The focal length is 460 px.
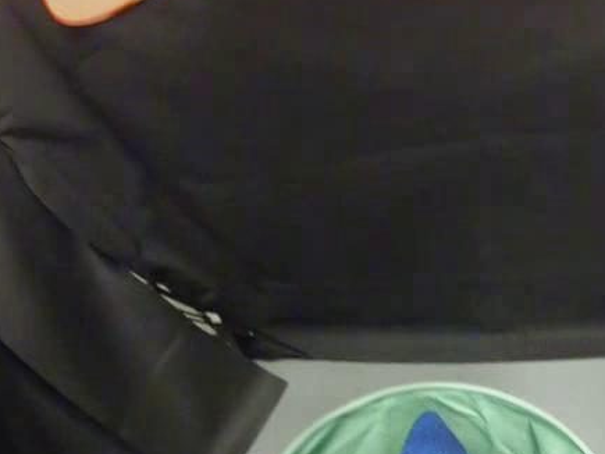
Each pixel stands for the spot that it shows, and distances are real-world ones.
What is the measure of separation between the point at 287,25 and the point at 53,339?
83.2cm

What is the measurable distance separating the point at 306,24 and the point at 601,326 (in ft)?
2.99

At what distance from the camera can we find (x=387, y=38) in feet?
1.87

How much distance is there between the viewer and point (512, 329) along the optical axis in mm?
885

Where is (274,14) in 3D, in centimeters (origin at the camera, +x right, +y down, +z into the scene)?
(-6.0, -34.6, 57.0)

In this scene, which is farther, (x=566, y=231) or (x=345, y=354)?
(x=345, y=354)

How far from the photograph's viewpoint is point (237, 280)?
95.1 cm

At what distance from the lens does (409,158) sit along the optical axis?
0.68 m

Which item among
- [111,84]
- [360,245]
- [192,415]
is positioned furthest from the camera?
[192,415]

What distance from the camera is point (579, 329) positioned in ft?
2.75

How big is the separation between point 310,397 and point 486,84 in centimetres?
94.5

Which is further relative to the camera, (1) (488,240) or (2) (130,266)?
(2) (130,266)

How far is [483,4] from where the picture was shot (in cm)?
51.0

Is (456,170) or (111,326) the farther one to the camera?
(111,326)

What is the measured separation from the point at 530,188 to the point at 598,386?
64.0 centimetres

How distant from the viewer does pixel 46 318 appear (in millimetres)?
876

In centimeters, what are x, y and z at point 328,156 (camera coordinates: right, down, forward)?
(3.7, -12.8, 70.9)

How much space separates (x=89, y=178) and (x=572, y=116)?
2.737ft

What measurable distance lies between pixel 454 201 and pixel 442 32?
32.1 centimetres

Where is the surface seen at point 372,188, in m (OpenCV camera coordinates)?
(0.111, -0.073, 0.733)

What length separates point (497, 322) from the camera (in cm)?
88.1

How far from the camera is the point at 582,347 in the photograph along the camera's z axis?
87.2 centimetres

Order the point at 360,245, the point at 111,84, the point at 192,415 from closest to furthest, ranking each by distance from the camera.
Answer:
the point at 111,84
the point at 360,245
the point at 192,415
